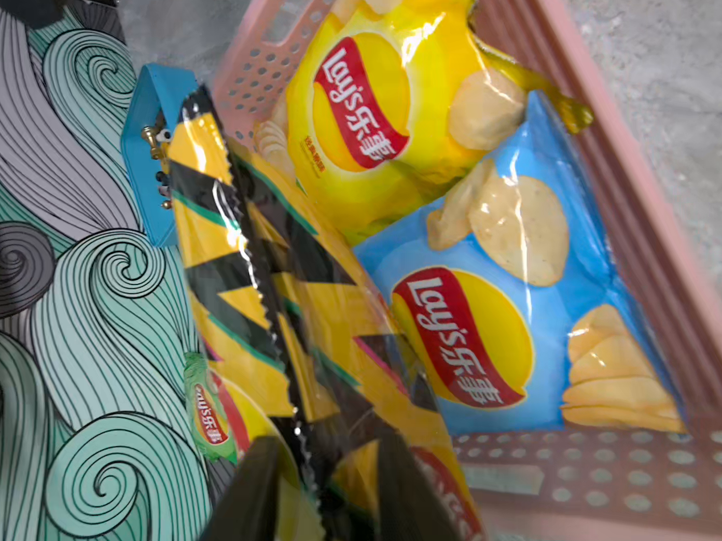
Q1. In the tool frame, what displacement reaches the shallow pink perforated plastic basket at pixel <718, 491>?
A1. Right: 0.160 metres / down: 0.056 metres / forward: 0.023 metres.

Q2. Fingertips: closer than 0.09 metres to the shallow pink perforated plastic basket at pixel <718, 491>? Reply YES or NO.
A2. NO.

